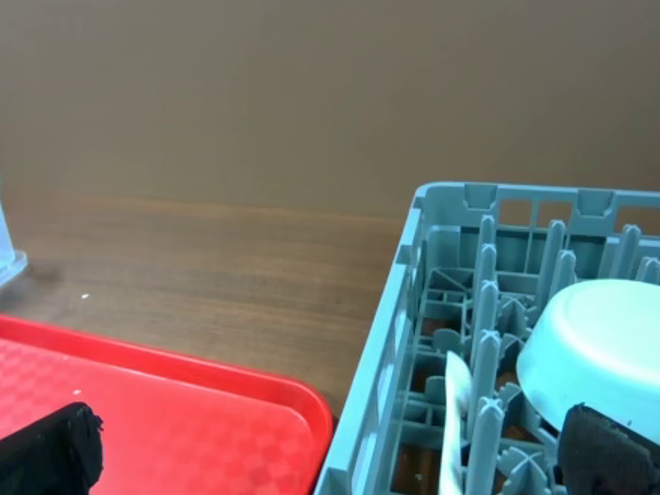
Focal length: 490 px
Let me know the depth of the surface at (x=35, y=66). Answer in mm. Tell me briefly.
It's about 688 mm away.
whats closer to the camera the surface at (x=514, y=476) or the surface at (x=305, y=54)
Tell me briefly.
The surface at (x=514, y=476), by the look of it.
How far is the surface at (x=304, y=103) from where the picture was taken, in mm? Tell me briefly.
Estimated at 603 mm.
What's the depth to the surface at (x=281, y=94), in mm? Tell me briefly.
Estimated at 605 mm.
In this picture, how far from the camera is the surface at (x=373, y=115), in mm? Tell me briefly.
Its depth is about 586 mm.
Is the gap between the camera and the surface at (x=257, y=32) smaller than 390 mm? Write 1 for yes and 0 for no.
0
